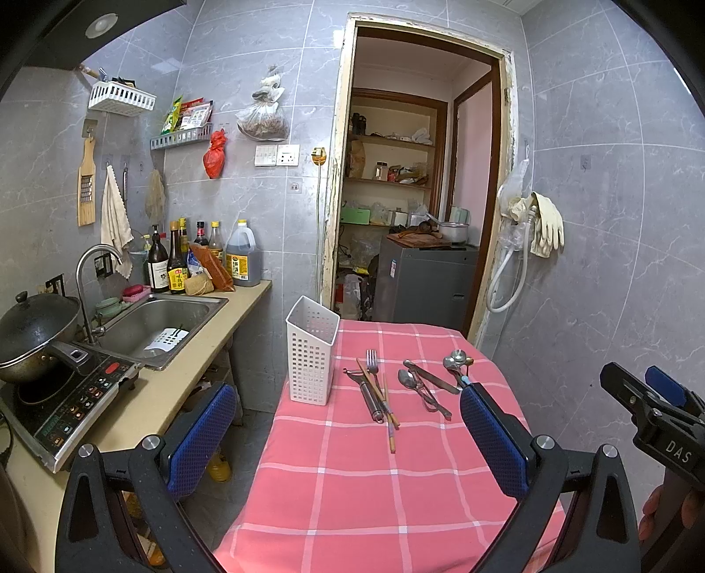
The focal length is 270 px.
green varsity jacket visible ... no
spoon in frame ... yes
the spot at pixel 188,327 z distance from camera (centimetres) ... 83.4
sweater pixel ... no sweater in view
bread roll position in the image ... no bread roll in view
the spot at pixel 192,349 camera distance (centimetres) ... 56.5
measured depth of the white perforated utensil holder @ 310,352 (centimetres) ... 43.2
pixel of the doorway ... 425,196
